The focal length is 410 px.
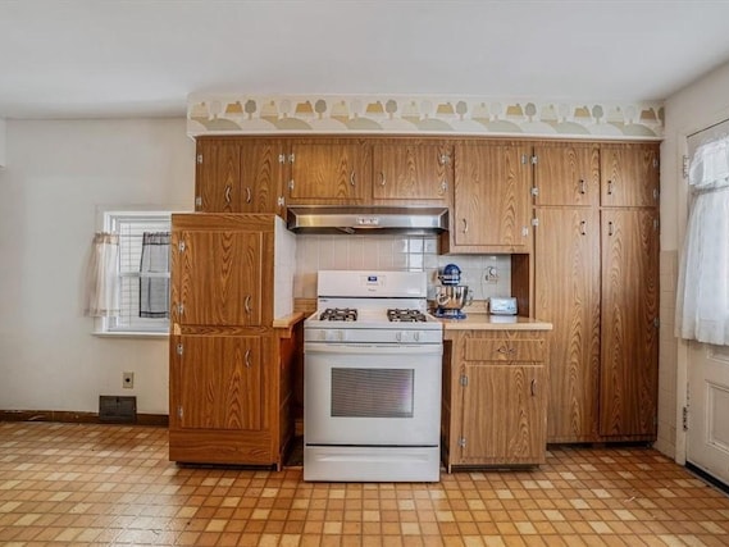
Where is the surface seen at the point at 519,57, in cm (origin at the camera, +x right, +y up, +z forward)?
(88, 123, 235)

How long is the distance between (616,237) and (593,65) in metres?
1.15

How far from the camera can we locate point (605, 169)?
290 cm

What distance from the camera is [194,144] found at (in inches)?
130

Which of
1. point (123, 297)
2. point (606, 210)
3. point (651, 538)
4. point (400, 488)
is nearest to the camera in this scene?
point (651, 538)

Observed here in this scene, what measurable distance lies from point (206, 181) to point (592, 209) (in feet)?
8.89

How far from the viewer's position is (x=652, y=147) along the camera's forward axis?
2.92 m

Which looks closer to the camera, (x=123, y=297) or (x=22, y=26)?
(x=22, y=26)

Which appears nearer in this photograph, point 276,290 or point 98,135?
point 276,290

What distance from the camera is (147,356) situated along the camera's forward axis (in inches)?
132

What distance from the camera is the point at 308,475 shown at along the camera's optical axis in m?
2.40

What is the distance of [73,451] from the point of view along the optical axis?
283 cm

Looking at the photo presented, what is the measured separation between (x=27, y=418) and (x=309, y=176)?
120 inches

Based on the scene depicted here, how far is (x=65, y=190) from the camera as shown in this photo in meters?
3.41

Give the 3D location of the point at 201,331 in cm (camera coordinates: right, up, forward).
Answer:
(-99, -35, 251)

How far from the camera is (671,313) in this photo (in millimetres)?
2785

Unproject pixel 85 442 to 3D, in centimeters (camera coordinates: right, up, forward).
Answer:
(-201, -121, 298)

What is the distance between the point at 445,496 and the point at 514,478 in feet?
1.64

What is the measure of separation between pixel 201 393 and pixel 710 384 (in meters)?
3.07

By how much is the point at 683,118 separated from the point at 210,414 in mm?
3558

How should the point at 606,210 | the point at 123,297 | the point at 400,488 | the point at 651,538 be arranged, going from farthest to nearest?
the point at 123,297, the point at 606,210, the point at 400,488, the point at 651,538

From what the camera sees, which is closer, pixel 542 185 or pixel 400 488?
pixel 400 488

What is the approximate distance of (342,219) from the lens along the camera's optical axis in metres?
2.80
